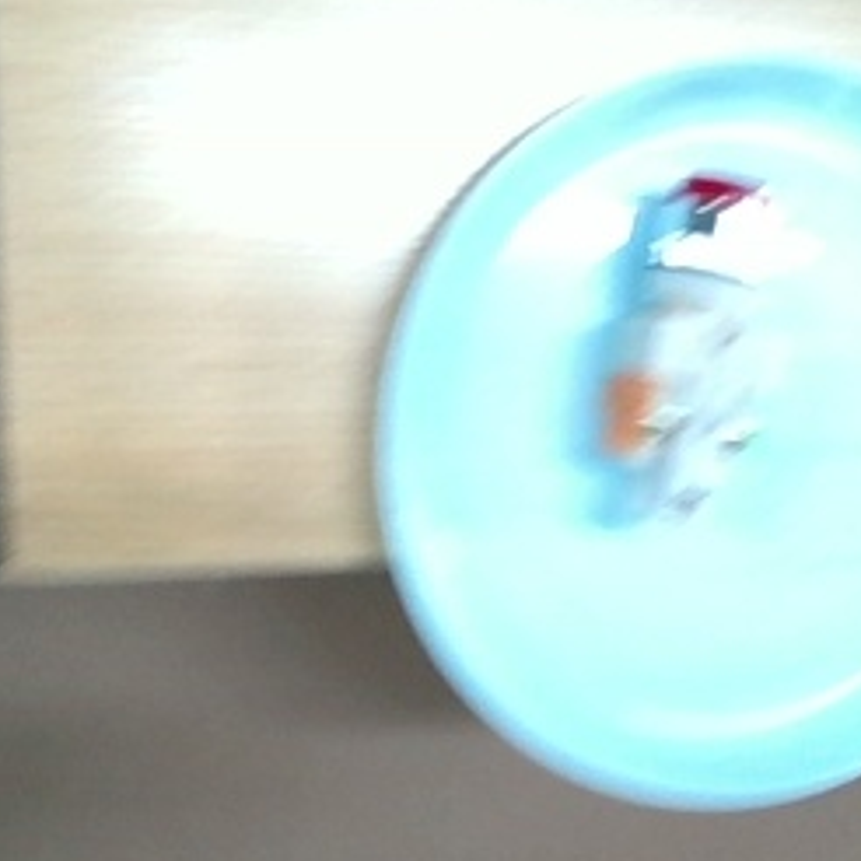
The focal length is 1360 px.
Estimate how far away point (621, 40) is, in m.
0.330
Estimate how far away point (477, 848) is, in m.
0.526
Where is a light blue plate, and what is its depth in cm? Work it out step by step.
Position in the image: (743, 652)
Endpoints: (735, 61), (735, 806)
Size in the image = 806 - 61 = 745 px
Physical size: about 18.2 cm
Depth = focal length * physical size / size in the image = 1360 * 18.2 / 745 = 33.2 cm
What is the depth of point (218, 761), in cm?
49.9
